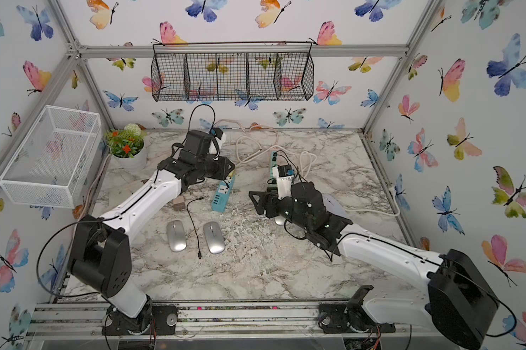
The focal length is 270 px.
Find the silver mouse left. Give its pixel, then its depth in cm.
(175, 230), 90.9 cm
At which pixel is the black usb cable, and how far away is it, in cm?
(200, 255), 87.2 cm
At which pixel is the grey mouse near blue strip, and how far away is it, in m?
(214, 238), 0.889 m
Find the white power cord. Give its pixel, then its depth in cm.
(237, 138), 120.2 cm
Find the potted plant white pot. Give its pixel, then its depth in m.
(139, 159), 0.996 m
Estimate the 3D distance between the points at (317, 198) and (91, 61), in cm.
93.9
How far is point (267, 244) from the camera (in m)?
0.899
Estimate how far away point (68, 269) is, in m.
0.468
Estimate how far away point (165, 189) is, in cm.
55.6
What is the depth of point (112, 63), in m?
1.011
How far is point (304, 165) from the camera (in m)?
1.099
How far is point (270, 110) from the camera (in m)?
1.205
